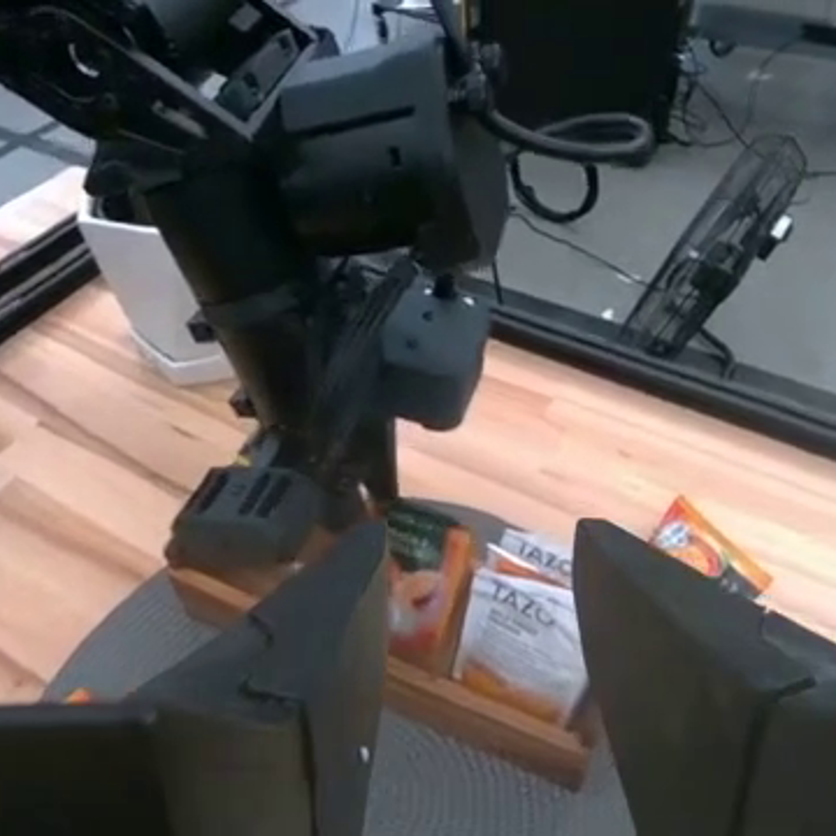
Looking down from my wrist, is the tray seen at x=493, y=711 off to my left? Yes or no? No
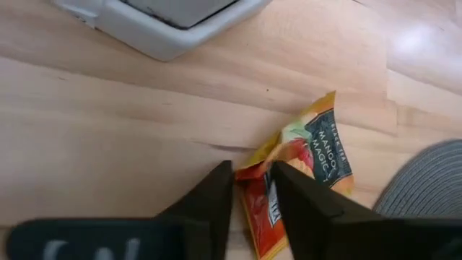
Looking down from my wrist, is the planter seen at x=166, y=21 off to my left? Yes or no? Yes
